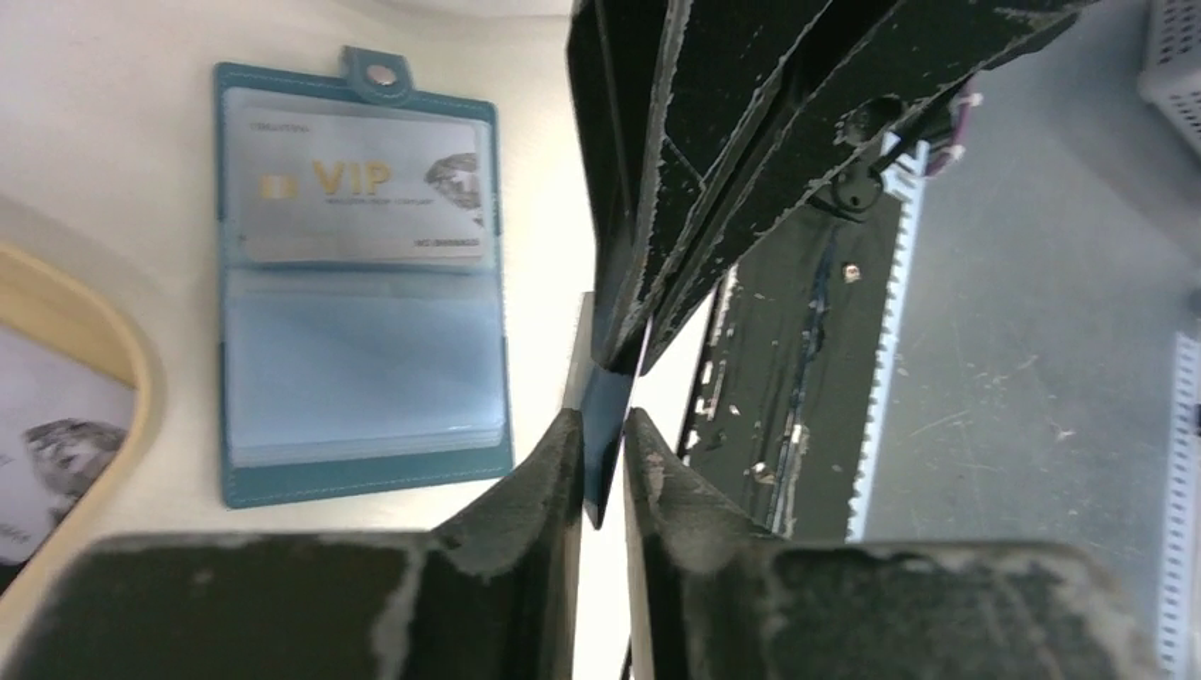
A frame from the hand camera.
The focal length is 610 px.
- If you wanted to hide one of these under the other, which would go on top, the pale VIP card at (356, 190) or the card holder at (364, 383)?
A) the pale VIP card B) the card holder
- B
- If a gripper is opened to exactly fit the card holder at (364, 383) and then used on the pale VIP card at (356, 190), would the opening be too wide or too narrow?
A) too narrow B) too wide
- B
